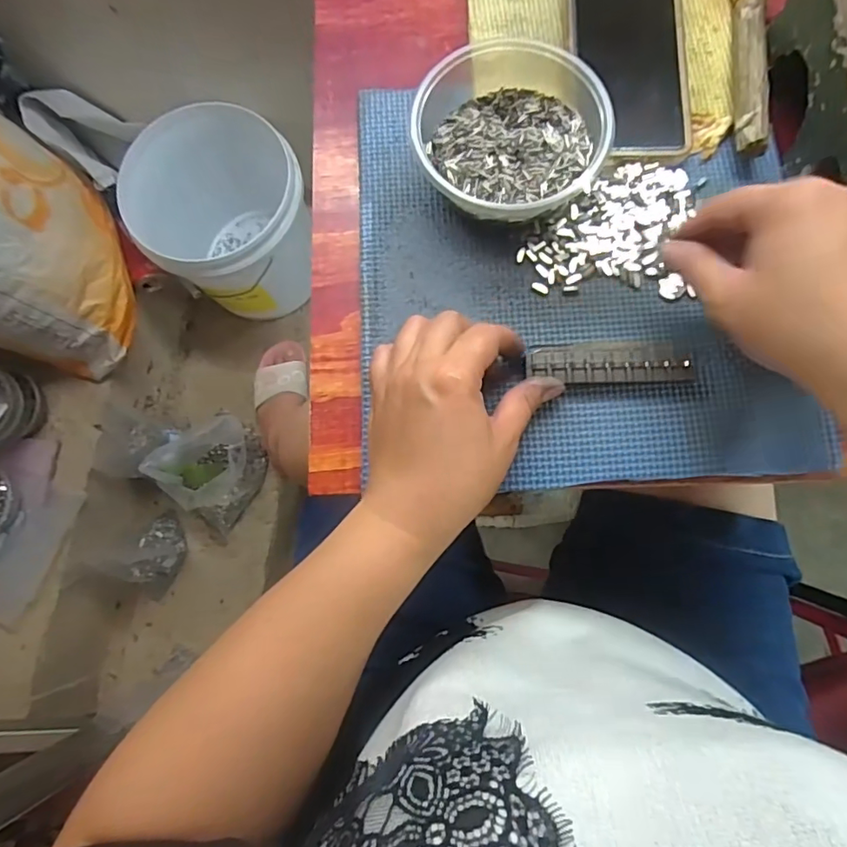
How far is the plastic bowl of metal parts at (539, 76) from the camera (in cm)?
33.1
